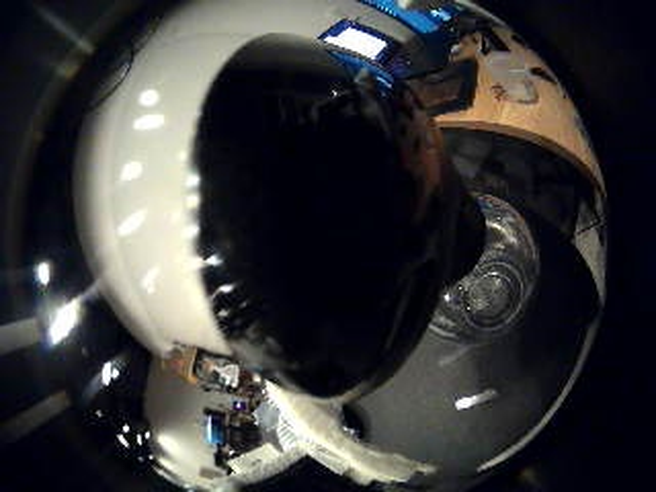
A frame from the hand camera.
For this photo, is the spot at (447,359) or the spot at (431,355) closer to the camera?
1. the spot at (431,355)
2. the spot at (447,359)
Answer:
2
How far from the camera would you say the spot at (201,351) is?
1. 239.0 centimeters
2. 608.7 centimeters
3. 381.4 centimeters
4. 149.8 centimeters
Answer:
4
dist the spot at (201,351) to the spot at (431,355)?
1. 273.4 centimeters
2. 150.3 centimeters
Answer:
1
